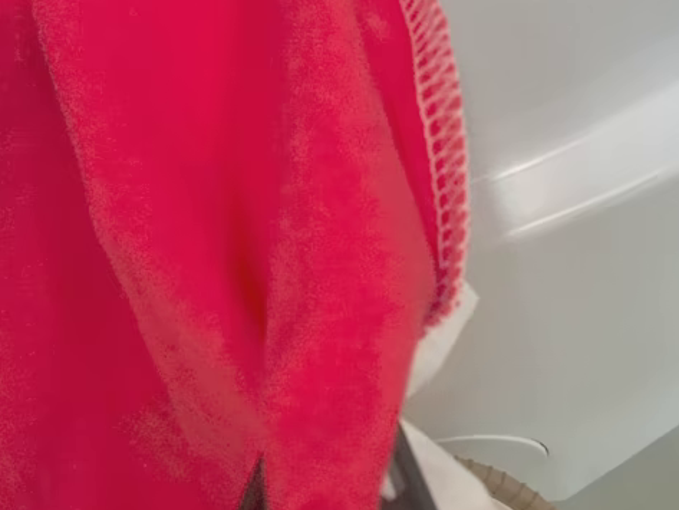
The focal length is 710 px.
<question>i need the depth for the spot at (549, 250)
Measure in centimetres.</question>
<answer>18.9 centimetres</answer>
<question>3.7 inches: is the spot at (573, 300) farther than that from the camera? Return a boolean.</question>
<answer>true</answer>
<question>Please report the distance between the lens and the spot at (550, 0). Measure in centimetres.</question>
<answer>14.5 centimetres</answer>
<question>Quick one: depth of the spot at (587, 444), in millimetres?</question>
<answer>346 millimetres</answer>
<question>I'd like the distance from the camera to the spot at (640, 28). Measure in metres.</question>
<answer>0.151 metres</answer>
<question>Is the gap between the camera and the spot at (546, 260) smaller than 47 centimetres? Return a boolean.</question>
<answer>true</answer>
